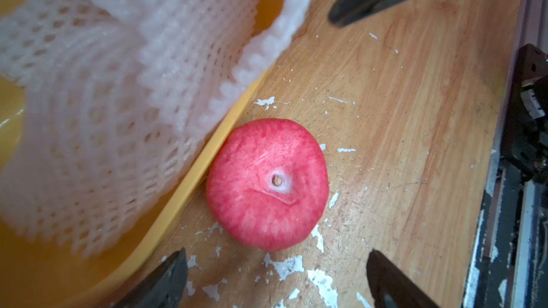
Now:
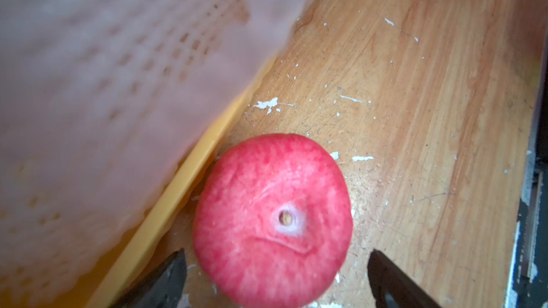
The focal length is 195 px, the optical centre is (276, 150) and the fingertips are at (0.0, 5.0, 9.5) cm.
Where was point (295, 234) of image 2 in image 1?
[284, 192]
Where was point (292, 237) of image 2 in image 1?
[281, 193]
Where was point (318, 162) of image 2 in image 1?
[302, 139]
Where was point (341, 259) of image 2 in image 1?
[317, 211]
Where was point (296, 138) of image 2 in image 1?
[286, 121]
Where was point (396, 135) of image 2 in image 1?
[376, 132]
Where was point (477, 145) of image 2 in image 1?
[447, 143]
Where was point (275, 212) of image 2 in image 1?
[269, 175]
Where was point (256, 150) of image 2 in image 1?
[255, 128]
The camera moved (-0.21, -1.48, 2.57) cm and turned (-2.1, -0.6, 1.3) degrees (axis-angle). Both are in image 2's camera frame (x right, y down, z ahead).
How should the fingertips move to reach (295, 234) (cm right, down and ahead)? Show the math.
Match in image 1: (284, 192)
Lens distortion: small
With the camera's turn undone = (284, 192) rotated by (2.1, 0.6, -1.3) degrees = (287, 184)
Shift in y = 184 - 234 = -50 px
Pixels from centre = 184 - 150 = 34 px
Depth = (focal length * move down - pixels from centre * move ahead) / shift = (195 * (-1.48) - 34 * 2.57) / (-50) = (-288.6 - 87.38) / (-50) = -375.98 / (-50) = 7.5 cm
Right of the camera ~ 0.7 cm
Down from the camera ~ 3.0 cm
From the fingertips = (right, down, depth) - fingertips = (0.7, 3.0, 7.5) - (0.0, 5.0, 9.5) = (0.7, -2.0, -2.0) cm
If I closed now, would that point be between the fingertips? no
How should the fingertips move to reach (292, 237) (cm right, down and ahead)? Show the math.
Match in image 1: (281, 193)
Lens distortion: small
With the camera's turn undone = (281, 193) rotated by (2.1, 0.6, -1.3) degrees = (284, 185)
Shift in y = 185 - 237 = -52 px
Pixels from centre = 185 - 150 = 35 px
Depth = (focal length * move down - pixels from centre * move ahead) / shift = (195 * (-1.48) - 35 * 2.57) / (-52) = (-288.6 - 89.95) / (-52) = -378.55 / (-52) = 7.3 cm
Right of the camera ~ 0.6 cm
Down from the camera ~ 3.0 cm
From the fingertips = (right, down, depth) - fingertips = (0.6, 3.0, 7.3) - (0.0, 5.0, 9.5) = (0.6, -2.0, -2.2) cm
If I closed now, would that point be between the fingertips? no
